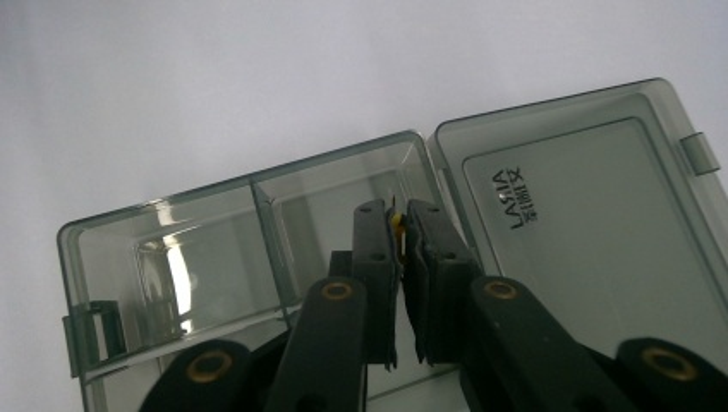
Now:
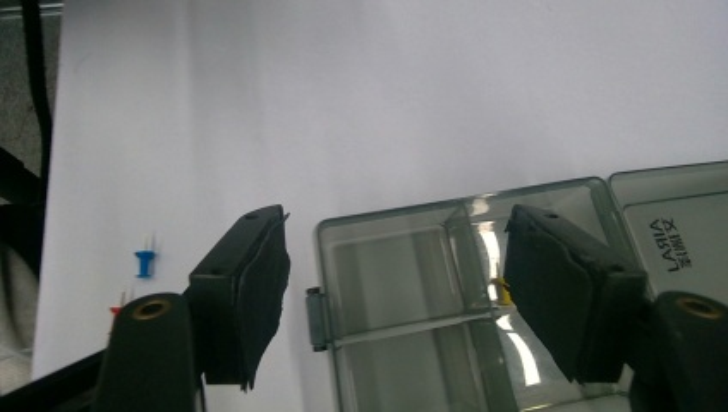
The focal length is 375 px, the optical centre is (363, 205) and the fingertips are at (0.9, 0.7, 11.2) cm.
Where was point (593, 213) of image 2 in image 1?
[426, 172]
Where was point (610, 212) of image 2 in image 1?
[438, 170]
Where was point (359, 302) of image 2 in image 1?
[170, 308]
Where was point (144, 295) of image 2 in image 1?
out of view
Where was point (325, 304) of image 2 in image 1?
[85, 325]
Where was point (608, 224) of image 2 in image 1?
[438, 185]
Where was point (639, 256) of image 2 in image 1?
[479, 218]
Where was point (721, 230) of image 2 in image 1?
[574, 174]
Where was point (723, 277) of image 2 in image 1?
[572, 226]
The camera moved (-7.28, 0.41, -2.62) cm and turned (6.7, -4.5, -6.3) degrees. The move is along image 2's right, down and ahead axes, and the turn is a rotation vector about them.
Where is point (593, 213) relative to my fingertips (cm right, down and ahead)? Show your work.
In image 1: (426, 172)
Lens distortion: small
Without the rotation = (426, 172) rotated by (-6.7, 4.5, 6.3) degrees = (457, 225)
Disparity in x = 457 − 593 = -136 px
Pixels from centre = 457 − 363 = 94 px
Depth = (focal length × move right − pixels from centre × move ahead) ÷ disparity = (375 × (-7.28) − 94 × (-2.62)) ÷ (-136) = (-2730 − (-246.28)) ÷ (-136) = -2483.72 ÷ (-136) = 18.3 cm
Right of the camera = (x − centre x) × depth ÷ focal length = (593 − 363) × 18.3 ÷ 375 = 11.2 cm
Down from the camera = (y − centre y) × depth ÷ focal length = (213 − 205) × 18.3 ÷ 375 = 0.4 cm
Offset = (right, down, depth) − fingertips = (11.2, 0.4, 18.3) − (0.9, 0.7, 11.2) = (10.3, -0.3, 7.1) cm
Between the fingers? no
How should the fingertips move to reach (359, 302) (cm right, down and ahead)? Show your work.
In image 1: (170, 308)
Lens distortion: small
Without the rotation = (170, 308) rotated by (-6.7, 4.5, 6.3) degrees = (187, 331)
Disparity in x = 187 − 359 = -172 px
Pixels from centre = 187 − 363 = -176 px
Depth = (focal length × move right − pixels from centre × move ahead) ÷ disparity = (375 × (-7.28) − (-176) × (-2.62)) ÷ (-172) = (-2730 − 461.12) ÷ (-172) = -3191.12 ÷ (-172) = 18.6 cm
Right of the camera = (x − centre x) × depth ÷ focal length = (359 − 363) × 18.6 ÷ 375 = -0.2 cm
Down from the camera = (y − centre y) × depth ÷ focal length = (302 − 205) × 18.6 ÷ 375 = 4.8 cm
Offset = (right, down, depth) − fingertips = (-0.2, 4.8, 18.6) − (0.9, 0.7, 11.2) = (-1.1, 4.1, 7.4) cm
Between the fingers? no
